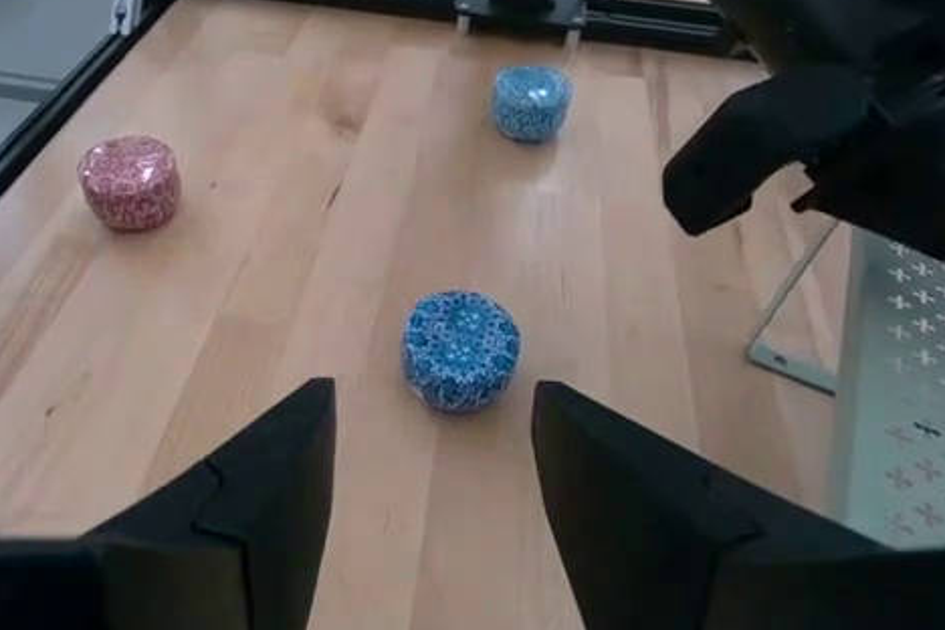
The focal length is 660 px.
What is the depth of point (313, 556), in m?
0.090
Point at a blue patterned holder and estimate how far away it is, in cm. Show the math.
Position in the image: (461, 332)
Opposite edges: (461, 291), (461, 412)
Apparent size = 412 - 291 = 121 px
Physical size ≈ 6.6 cm
Depth = focal length × physical size / apparent size = 660 × 6.6 / 121 = 36.0 cm
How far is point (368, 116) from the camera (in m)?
0.539
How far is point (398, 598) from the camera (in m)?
0.290
